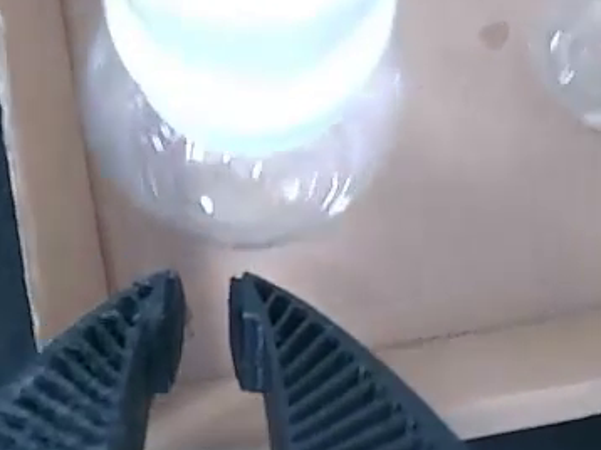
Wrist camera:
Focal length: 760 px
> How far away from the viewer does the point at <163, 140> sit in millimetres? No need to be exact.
174 mm.
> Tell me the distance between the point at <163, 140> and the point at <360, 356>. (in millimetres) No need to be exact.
85 mm.
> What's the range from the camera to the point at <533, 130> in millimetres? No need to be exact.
179 mm.
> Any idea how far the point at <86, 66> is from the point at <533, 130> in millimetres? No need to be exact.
104 mm.
